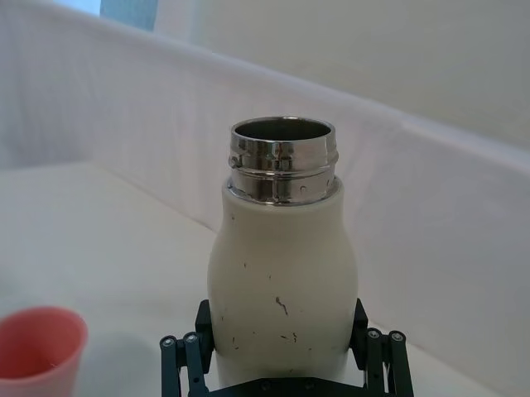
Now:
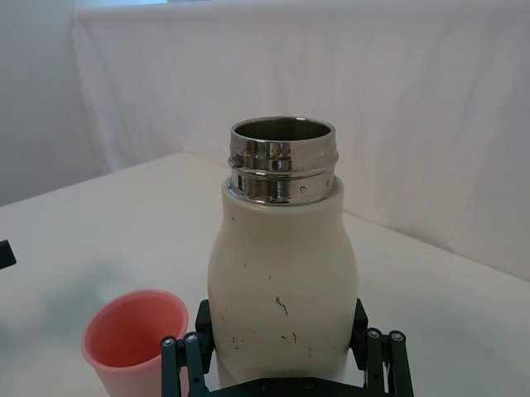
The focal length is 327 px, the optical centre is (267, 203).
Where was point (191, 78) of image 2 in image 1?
[115, 94]
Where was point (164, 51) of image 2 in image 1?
[91, 60]
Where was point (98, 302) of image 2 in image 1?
out of view
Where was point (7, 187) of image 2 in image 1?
out of view
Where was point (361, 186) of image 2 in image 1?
hidden
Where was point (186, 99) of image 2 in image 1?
[106, 111]
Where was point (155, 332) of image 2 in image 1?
[45, 347]
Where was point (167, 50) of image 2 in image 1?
[95, 59]
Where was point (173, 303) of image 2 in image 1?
[72, 321]
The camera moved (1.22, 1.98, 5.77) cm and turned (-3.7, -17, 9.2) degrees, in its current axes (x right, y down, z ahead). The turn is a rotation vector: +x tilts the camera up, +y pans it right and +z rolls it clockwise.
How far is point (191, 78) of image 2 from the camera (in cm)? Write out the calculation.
In image 1: (115, 94)
Lens distortion: small
With the camera's turn undone = (115, 94) rotated by (3.7, 17, -9.2) degrees = (204, 98)
Shift in y = 98 - 78 = 20 px
Pixels from centre = 98 - 203 = -105 px
Depth = (focal length * move down - pixels from centre * move ahead) / shift = (327 * 1.98 - (-105) * 5.77) / 20 = (647.46 - (-605.85)) / 20 = 1253.31 / 20 = 62.7 cm
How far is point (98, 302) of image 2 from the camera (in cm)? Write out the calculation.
In image 1: out of view, so can't triangulate
Estimated depth ≈ 34.9 cm
